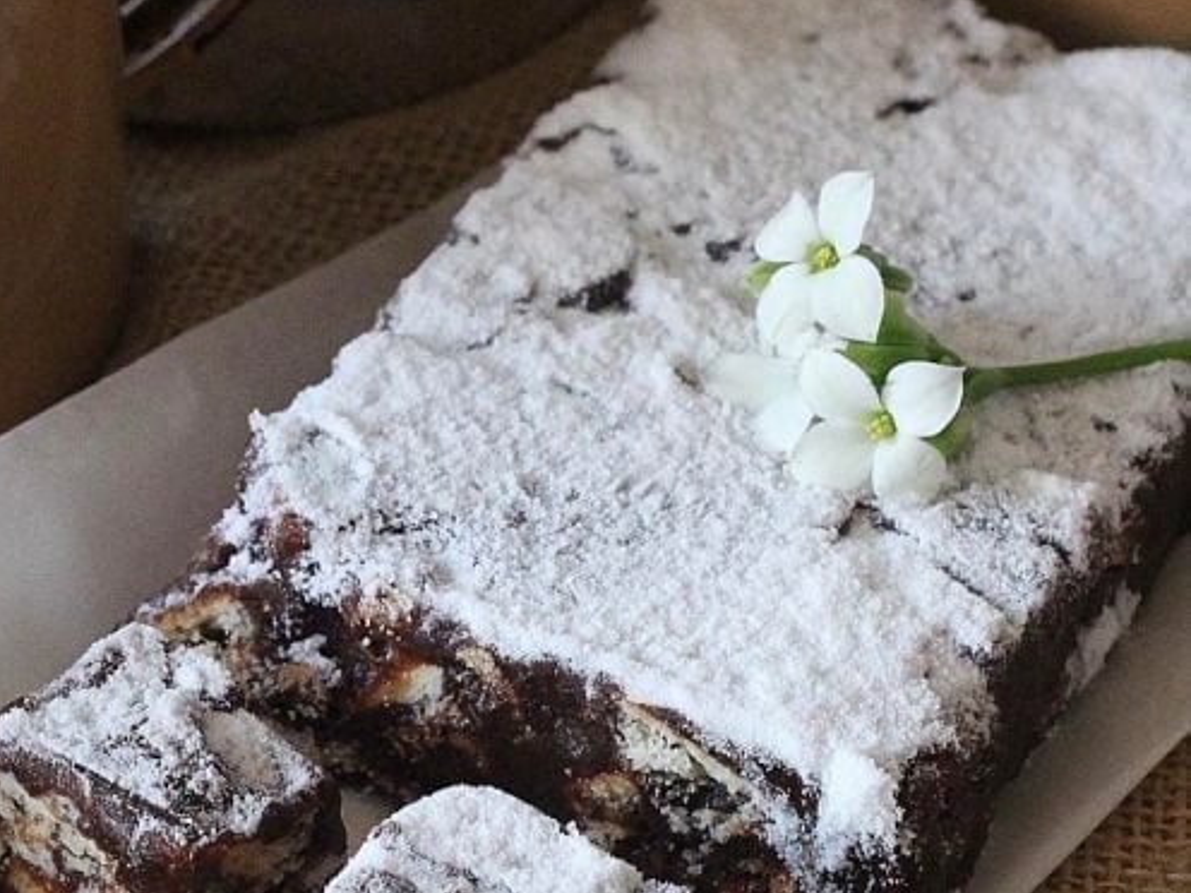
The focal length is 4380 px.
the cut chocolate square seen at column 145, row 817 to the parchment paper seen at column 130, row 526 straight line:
6.4 cm
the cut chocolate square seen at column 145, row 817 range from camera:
43.6 cm
